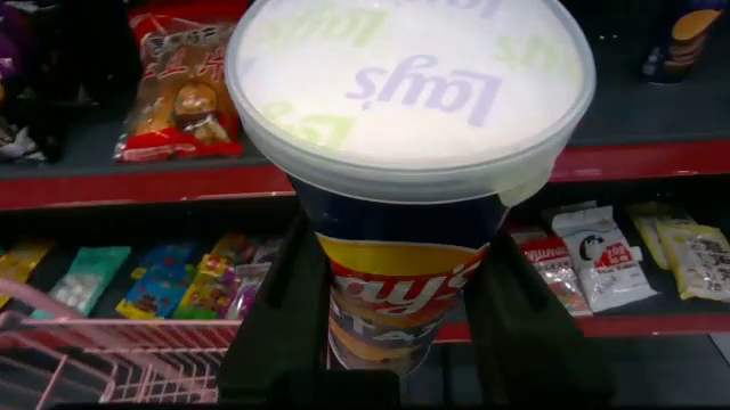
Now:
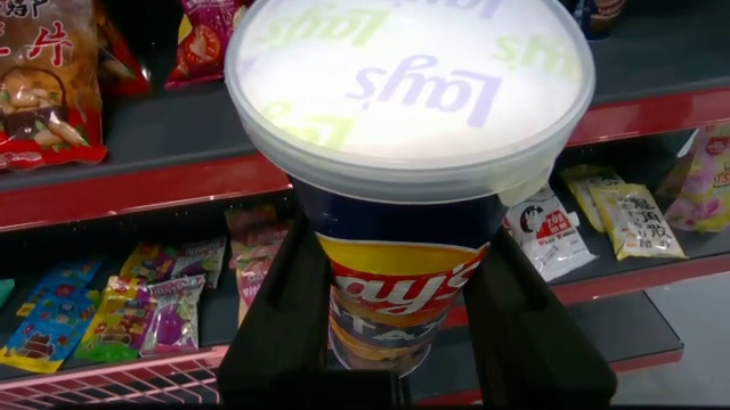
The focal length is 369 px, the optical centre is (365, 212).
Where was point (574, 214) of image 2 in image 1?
[637, 249]
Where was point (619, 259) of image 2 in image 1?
[683, 298]
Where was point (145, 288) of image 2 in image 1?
[232, 268]
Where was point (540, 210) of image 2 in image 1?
[601, 240]
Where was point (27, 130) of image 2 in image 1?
[190, 127]
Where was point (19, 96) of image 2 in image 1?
[189, 102]
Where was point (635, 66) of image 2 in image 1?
[705, 110]
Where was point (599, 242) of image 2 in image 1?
[662, 279]
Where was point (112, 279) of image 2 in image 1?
[205, 257]
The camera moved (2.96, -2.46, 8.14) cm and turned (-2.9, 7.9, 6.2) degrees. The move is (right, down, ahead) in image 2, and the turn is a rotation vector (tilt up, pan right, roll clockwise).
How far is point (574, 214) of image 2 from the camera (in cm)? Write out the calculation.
Match in image 1: (637, 249)
Lens distortion: small
With the camera's turn undone = (637, 249) rotated by (2.9, -7.9, -6.2) degrees = (566, 203)
Disparity in y = 203 - 214 = -11 px
Pixels from centre = 203 - 212 = -9 px
Depth = (focal length · move down - pixels from centre · move ahead) / disparity = (369 · (-2.46) - (-9) · 8.14) / (-11) = (-907.74 - (-73.26)) / (-11) = -834.48 / (-11) = 75.9 cm
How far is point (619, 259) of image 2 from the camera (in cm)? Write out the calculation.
Match in image 1: (683, 298)
Lens distortion: small
With the camera's turn undone = (683, 298) rotated by (2.9, -7.9, -6.2) degrees = (607, 243)
Disparity in y = 243 - 259 = -16 px
Pixels from centre = 243 - 212 = 31 px
Depth = (focal length · move down - pixels from centre · move ahead) / disparity = (369 · (-2.46) - 31 · 8.14) / (-16) = (-907.74 - 252.34) / (-16) = -1160.08 / (-16) = 72.5 cm
